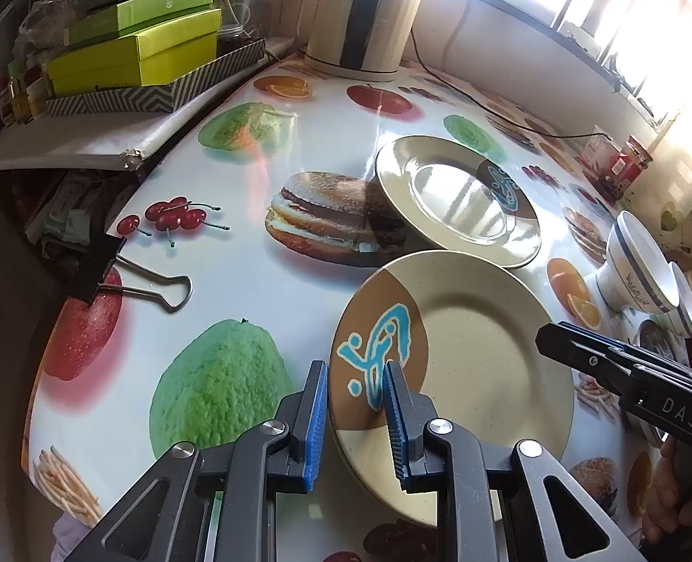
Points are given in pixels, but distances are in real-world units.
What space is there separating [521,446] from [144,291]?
0.613 ft

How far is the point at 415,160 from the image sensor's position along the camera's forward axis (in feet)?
0.755

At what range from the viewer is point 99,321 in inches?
5.01

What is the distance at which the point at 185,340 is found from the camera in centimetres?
13.5

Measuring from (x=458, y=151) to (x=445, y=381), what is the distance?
0.213m

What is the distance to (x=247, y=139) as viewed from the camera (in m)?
0.227

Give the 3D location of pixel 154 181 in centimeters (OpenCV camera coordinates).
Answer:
(-14.9, -7.9, 18.7)

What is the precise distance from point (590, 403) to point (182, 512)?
252 mm

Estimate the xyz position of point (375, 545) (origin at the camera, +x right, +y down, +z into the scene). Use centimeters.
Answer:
(1.3, 12.3, 9.7)

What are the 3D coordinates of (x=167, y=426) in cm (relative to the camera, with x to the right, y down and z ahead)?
(-8.6, 6.8, 11.1)

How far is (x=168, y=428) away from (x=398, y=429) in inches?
4.29

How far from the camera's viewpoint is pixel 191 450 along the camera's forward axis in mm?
63

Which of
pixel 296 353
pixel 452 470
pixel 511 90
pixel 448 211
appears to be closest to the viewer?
pixel 452 470

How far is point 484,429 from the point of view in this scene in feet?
0.430

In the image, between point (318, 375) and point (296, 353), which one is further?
point (296, 353)

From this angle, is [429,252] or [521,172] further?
[521,172]

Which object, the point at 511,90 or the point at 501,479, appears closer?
the point at 501,479

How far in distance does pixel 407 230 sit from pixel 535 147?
0.359m

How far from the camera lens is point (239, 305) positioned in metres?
0.151

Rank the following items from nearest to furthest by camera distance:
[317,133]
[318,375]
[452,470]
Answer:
1. [452,470]
2. [318,375]
3. [317,133]

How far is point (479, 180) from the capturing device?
240 millimetres

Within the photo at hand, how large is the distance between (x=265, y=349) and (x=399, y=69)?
51.2 cm

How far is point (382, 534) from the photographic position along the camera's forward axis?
101 mm
